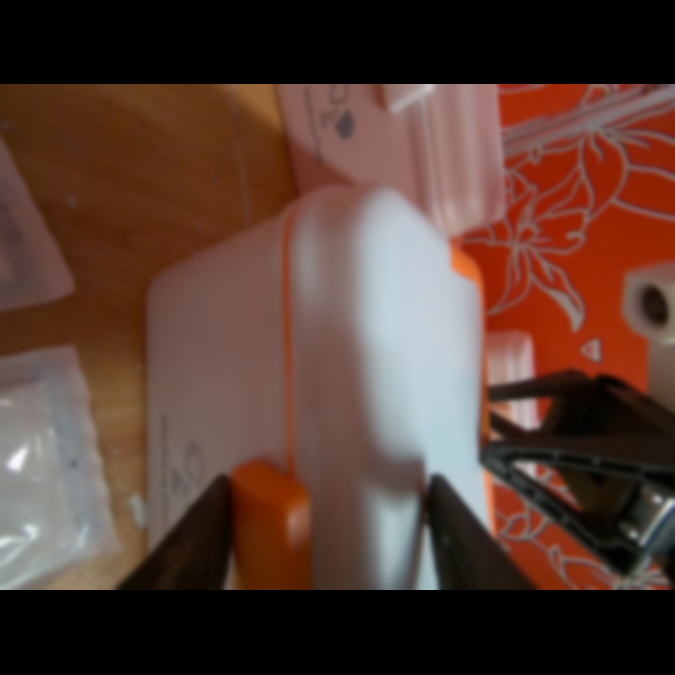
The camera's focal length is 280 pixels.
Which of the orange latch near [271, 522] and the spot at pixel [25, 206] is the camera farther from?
the spot at pixel [25, 206]

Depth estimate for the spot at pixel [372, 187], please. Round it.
about 9 centimetres

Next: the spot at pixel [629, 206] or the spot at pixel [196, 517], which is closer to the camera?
the spot at pixel [196, 517]

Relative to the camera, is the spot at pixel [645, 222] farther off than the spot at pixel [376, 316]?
yes

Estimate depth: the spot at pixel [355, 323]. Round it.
about 8 centimetres

